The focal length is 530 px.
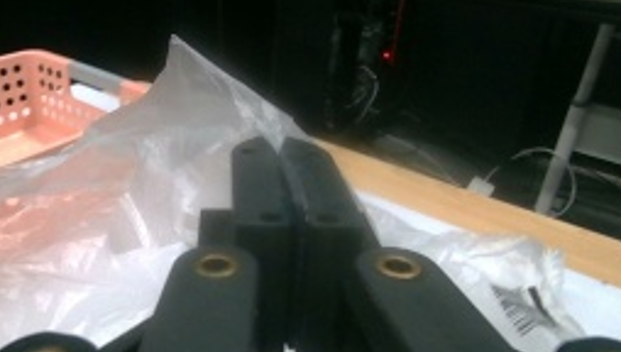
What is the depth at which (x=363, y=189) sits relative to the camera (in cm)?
50.1

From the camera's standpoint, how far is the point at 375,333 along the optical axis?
67 millimetres

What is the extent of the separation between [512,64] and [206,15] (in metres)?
0.953

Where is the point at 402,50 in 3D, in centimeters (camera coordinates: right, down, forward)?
(33.9, -48.0, 208.0)

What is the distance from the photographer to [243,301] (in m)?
0.063

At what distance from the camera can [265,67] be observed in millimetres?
1659

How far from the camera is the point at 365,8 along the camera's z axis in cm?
203.4

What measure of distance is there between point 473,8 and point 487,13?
0.059 meters

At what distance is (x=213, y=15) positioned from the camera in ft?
4.983

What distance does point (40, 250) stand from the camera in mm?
324

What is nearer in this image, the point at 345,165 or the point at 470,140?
the point at 345,165

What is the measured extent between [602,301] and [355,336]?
35.8 centimetres

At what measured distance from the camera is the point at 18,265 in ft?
1.027

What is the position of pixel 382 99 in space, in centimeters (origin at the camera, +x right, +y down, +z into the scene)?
(27.0, -29.9, 211.4)

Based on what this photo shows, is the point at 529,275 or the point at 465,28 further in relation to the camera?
the point at 465,28

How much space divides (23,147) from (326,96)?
1431 mm

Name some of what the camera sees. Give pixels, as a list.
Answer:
- clear plastic bag (20, 213)

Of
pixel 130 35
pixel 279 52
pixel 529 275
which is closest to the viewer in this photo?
pixel 529 275
